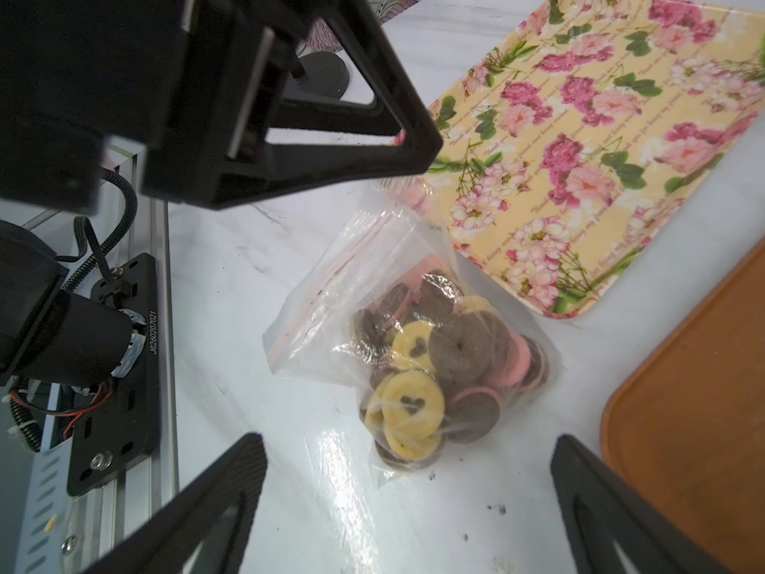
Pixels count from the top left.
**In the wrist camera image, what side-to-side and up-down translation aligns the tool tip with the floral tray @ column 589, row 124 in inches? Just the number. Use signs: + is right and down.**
+5.7, -2.9

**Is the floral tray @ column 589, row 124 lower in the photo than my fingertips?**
no

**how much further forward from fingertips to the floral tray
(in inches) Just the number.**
8.7

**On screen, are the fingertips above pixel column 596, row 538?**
yes

